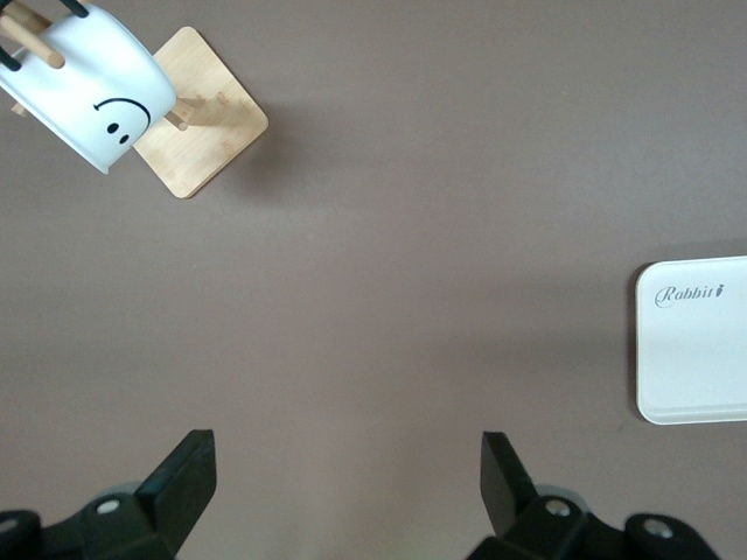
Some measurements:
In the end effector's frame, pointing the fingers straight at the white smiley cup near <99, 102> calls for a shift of 18.4 cm to the left and 17.7 cm up.
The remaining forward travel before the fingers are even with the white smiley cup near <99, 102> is 16.5 cm.
